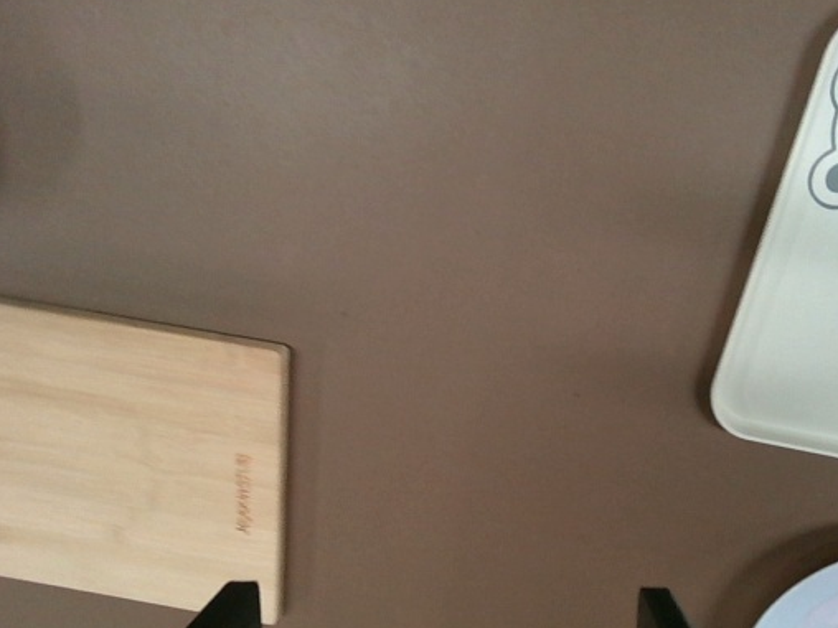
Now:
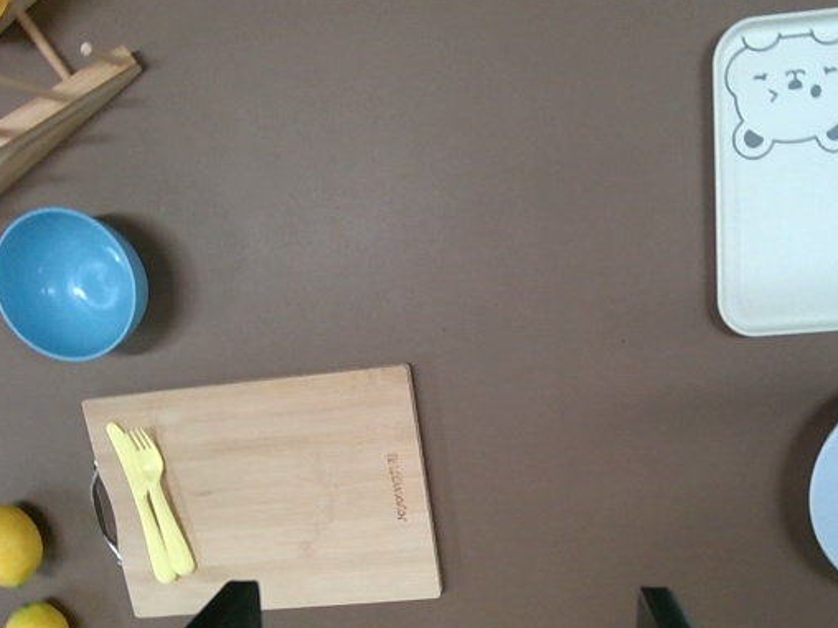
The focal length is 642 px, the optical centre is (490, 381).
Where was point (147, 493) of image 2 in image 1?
out of view
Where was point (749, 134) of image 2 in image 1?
[836, 170]
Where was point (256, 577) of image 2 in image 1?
[48, 549]
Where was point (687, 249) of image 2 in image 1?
[696, 303]
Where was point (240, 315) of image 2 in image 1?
[63, 218]
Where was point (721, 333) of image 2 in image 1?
[703, 420]
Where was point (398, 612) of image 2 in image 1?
hidden
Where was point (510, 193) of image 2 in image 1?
[479, 156]
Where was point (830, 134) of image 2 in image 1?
out of view
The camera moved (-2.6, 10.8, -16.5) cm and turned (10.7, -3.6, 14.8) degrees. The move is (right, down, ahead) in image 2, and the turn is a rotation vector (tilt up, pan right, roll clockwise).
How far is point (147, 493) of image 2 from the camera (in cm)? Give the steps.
In image 1: out of view, so can't triangulate
Depth by eye ≈ 63.3 cm
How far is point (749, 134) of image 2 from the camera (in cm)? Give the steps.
In image 1: (836, 170)
Lens distortion: small
Without the rotation = (836, 170) rotated by (-10.7, 3.6, -14.8) degrees = (819, 207)
Shift in y = 207 - 134 = 73 px
Pixels from centre = 207 - 381 = -174 px
Depth = (focal length × move down - pixels from centre × move ahead) / shift = (642 × 10.8 - (-174) × (-16.5)) / 73 = (6933.6 - 2871) / 73 = 4062.6 / 73 = 55.7 cm
